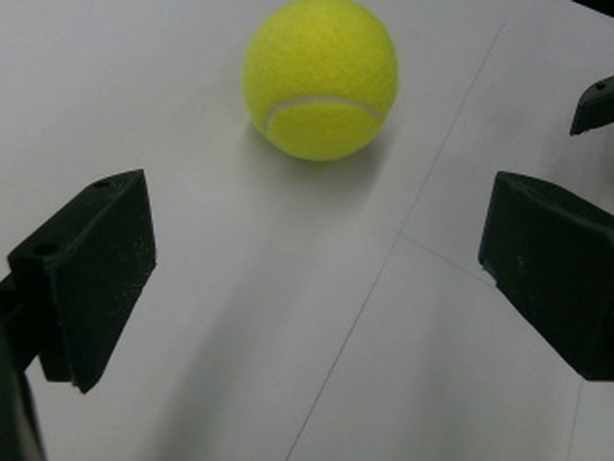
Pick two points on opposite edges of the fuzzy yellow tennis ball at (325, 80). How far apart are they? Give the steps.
True size ~ 6.1 cm
Endpoints: (242, 80), (396, 80)
Apparent size = 396 - 242 = 154 px
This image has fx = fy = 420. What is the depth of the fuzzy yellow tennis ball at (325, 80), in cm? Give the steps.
Depth = focal length * true size / apparent size = 420 * 6.1 / 154 = 16.6 cm
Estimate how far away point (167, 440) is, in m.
0.14
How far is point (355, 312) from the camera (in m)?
0.17
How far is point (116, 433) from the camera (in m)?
0.14
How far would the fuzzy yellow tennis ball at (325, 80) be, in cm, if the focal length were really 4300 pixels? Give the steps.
Depth = focal length * true size / apparent size = 4300 * 6.1 / 154 = 170.3 cm
